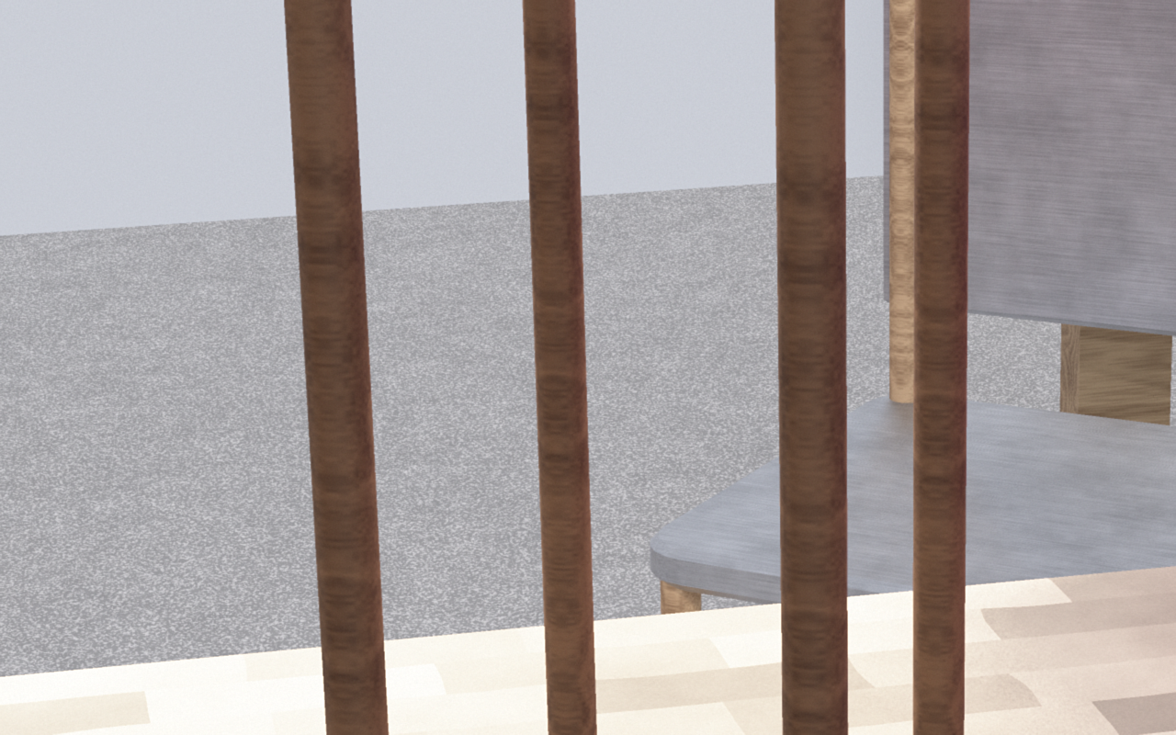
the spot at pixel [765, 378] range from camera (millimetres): 3984
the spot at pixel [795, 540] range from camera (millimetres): 387
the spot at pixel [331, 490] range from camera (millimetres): 404
